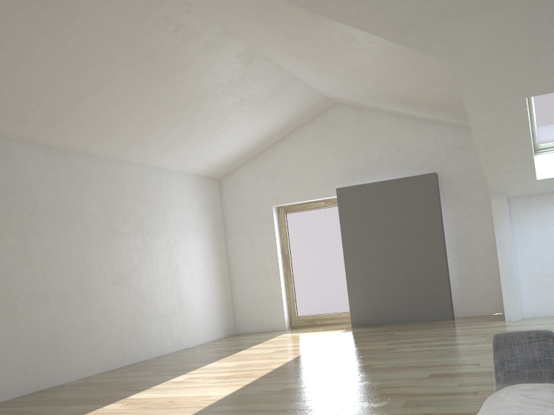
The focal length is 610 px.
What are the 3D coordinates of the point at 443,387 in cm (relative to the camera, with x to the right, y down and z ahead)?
(123, 133, 433)

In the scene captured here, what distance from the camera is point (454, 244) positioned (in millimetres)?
9200

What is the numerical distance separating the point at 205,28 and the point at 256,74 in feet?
4.90

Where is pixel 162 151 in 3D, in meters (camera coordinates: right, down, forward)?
(-1.63, -0.79, 8.90)

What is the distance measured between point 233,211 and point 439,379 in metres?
6.66

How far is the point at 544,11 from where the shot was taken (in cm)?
508

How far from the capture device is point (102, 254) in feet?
26.0

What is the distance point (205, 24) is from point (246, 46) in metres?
0.85

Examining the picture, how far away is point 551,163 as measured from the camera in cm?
756

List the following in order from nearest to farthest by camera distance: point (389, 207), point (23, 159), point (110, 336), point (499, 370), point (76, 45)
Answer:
point (499, 370) → point (76, 45) → point (23, 159) → point (110, 336) → point (389, 207)

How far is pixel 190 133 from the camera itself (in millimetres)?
8787

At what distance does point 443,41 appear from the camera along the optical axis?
549 centimetres

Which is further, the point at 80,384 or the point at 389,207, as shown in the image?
the point at 389,207

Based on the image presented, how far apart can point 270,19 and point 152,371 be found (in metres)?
4.14

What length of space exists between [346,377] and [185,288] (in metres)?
4.74

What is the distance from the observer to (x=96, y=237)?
789cm

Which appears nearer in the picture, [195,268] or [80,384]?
[80,384]

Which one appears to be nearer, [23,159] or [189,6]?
[189,6]

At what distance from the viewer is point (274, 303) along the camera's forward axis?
34.2ft

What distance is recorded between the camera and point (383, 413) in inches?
149

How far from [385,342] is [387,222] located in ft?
8.54

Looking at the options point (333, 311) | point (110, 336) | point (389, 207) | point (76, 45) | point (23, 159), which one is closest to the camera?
point (76, 45)

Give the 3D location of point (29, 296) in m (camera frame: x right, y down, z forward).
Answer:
(-2.69, 0.98, 6.78)
